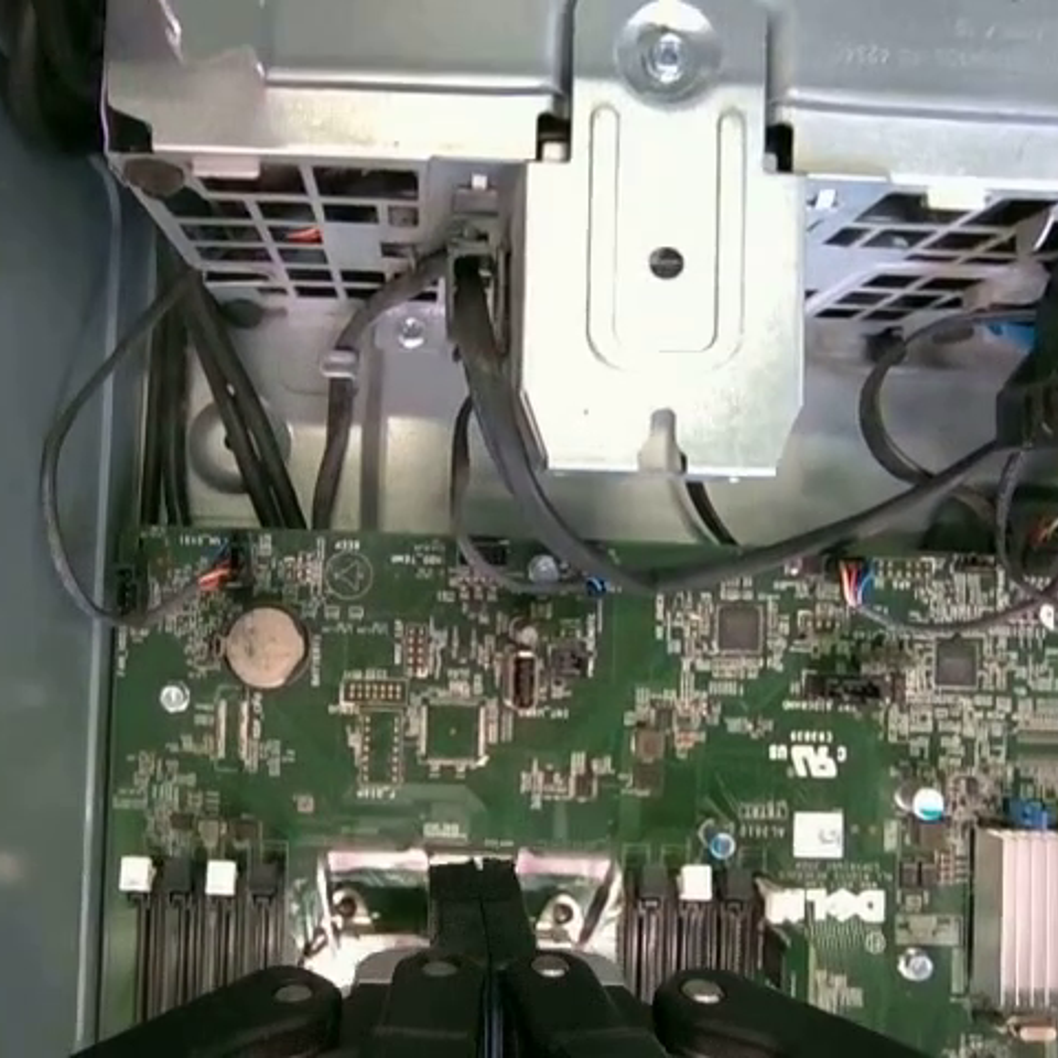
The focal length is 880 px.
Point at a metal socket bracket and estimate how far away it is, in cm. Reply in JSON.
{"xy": [657, 247], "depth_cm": 14.8}
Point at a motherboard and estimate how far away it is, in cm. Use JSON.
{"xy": [735, 776], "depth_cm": 22.7}
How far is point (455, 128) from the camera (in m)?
0.151
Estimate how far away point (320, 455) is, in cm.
24.5
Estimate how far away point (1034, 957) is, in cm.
21.6
